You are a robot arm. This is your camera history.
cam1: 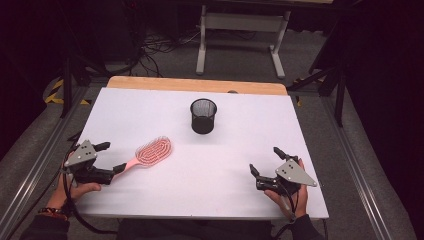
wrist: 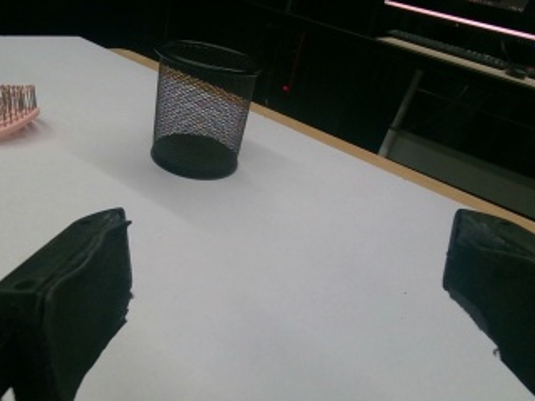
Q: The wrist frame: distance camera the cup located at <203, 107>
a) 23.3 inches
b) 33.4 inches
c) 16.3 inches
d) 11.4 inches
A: d
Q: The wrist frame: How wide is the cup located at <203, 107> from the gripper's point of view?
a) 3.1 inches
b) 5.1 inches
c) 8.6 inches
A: a
